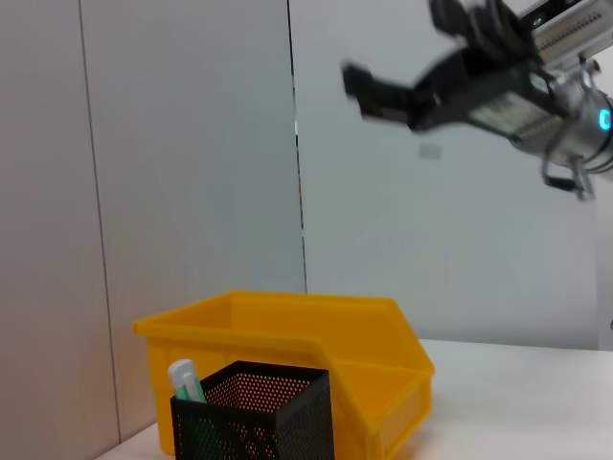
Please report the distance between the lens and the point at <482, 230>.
Around 803 millimeters.

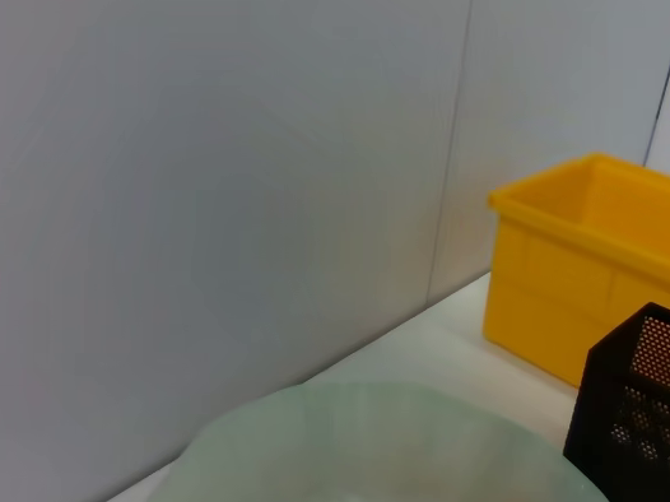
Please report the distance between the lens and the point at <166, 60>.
Around 354 millimeters.

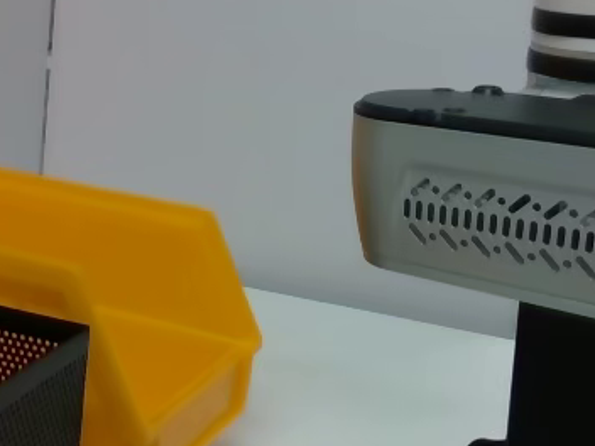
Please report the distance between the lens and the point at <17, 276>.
Around 384 millimeters.

